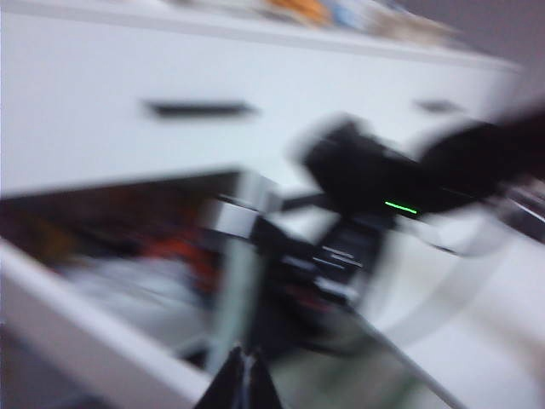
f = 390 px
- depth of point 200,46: 49.3cm
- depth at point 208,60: 50.9cm
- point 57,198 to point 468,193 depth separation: 72.4cm
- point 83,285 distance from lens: 87.3cm
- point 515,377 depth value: 47.0cm
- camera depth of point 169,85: 49.3cm
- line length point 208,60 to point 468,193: 36.8cm
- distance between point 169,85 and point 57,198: 70.1cm
